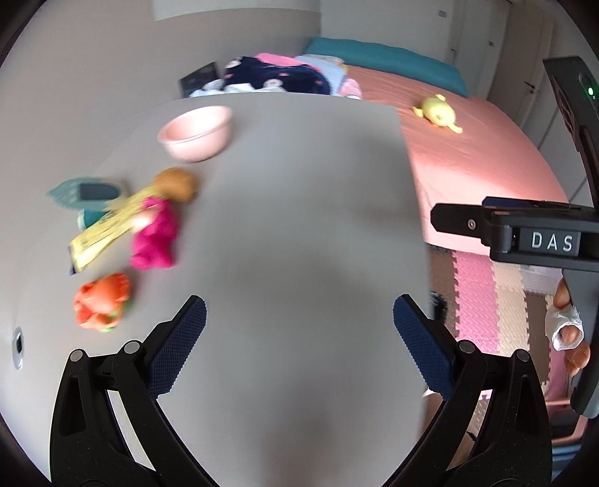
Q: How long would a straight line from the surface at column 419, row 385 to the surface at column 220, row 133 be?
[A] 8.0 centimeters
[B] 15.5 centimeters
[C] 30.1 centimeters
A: [C]
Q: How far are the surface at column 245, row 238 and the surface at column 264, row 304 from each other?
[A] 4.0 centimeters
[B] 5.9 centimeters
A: [B]
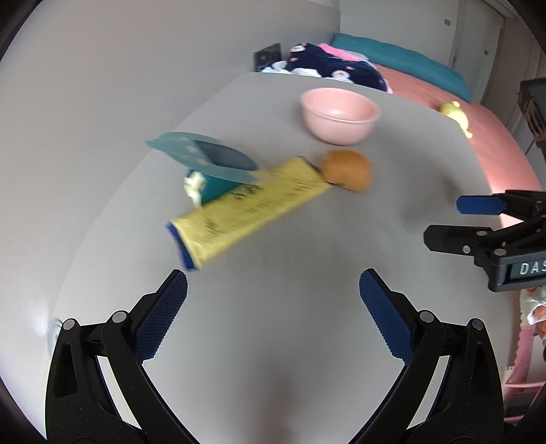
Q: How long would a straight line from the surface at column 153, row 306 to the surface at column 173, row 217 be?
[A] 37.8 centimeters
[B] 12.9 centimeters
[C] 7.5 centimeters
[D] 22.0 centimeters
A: [B]
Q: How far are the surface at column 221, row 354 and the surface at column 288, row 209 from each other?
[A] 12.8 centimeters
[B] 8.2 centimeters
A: [A]
